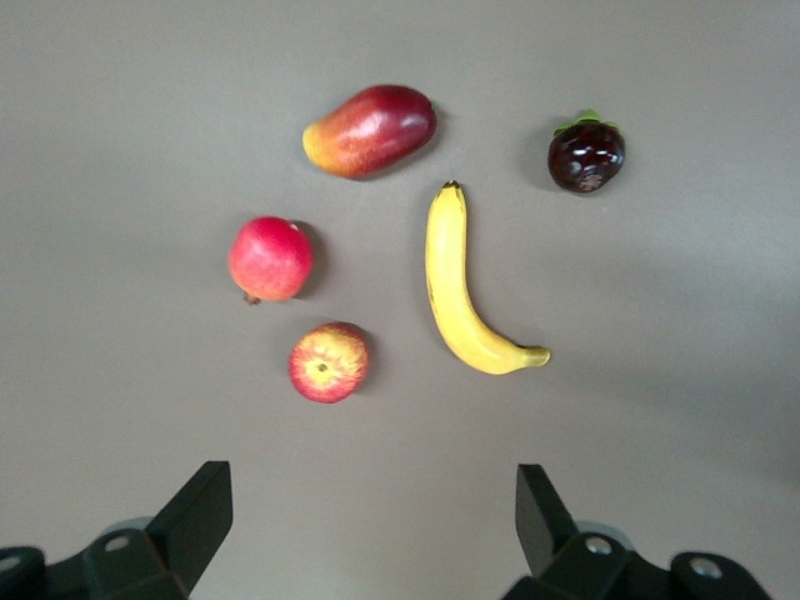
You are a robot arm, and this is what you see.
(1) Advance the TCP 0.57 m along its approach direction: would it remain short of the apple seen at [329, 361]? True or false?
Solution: False.
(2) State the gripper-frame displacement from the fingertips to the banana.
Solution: In the tool frame, the banana is offset from the fingertips by 0.073 m to the right, 0.003 m up and 0.285 m forward.
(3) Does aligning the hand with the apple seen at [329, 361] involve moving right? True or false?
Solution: False.
